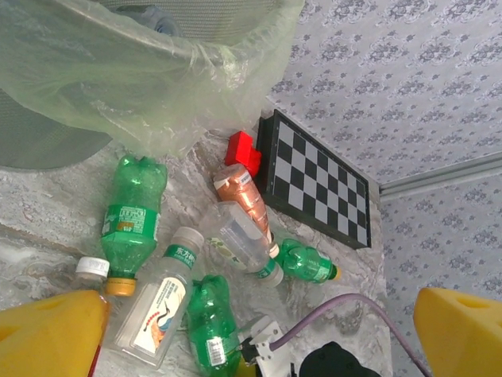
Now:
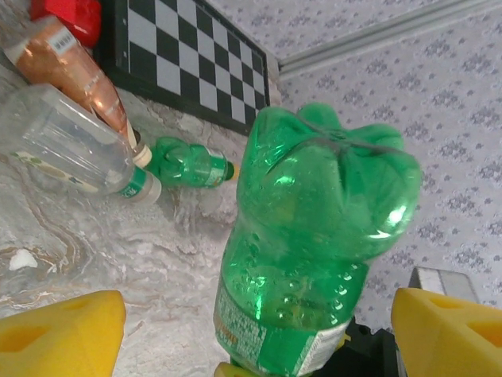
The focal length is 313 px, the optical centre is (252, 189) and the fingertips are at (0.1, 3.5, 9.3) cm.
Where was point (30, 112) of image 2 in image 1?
[225, 216]
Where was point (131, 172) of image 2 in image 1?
[267, 260]
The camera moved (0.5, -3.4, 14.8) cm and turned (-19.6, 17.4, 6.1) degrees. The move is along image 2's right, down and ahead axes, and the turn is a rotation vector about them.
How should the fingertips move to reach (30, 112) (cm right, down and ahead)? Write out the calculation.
Same point in image 1: (225, 216)
Lens distortion: small
With the camera's turn undone = (225, 216) rotated by (19.6, -17.4, -6.1) degrees = (118, 113)
Parallax in x = 118 − 30 = 88 px
Pixels from centre = 118 − 252 = -134 px
Depth = (focal length × move right − pixels from centre × move ahead) / parallax = (313 × 0.5 − (-134) × 14.8) / 88 = (156.5 − (-1983.2)) / 88 = 2139.7 / 88 = 24.3 cm
Right of the camera ≈ -17.5 cm
Down from the camera ≈ -6.1 cm
Offset = (right, down, depth) − fingertips = (-17.5, -6.1, 24.3) − (0.1, 3.5, 9.3) = (-17.6, -9.6, 15.0) cm
Is that point where the fingertips would close? no
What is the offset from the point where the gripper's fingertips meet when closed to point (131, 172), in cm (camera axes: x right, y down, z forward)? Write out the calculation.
Same point in image 1: (267, 260)
Lens distortion: small
With the camera's turn undone = (267, 260) rotated by (19.6, -17.4, -6.1) degrees = (172, 155)
Parallax in x = 172 − 131 = 41 px
Pixels from centre = 172 − 252 = -80 px
Depth = (focal length × move right − pixels from centre × move ahead) / parallax = (313 × 0.5 − (-80) × 14.8) / 41 = (156.5 − (-1184)) / 41 = 1340.5 / 41 = 32.7 cm
Right of the camera = (x − centre x) × depth / focal length = (131 − 252) × 32.7 / 313 = -12.6 cm
Down from the camera = (y − centre y) × depth / focal length = (172 − 189) × 32.7 / 313 = -1.8 cm
Offset = (right, down, depth) − fingertips = (-12.6, -1.8, 32.7) − (0.1, 3.5, 9.3) = (-12.7, -5.3, 23.4) cm
Is that point where the fingertips would close? no
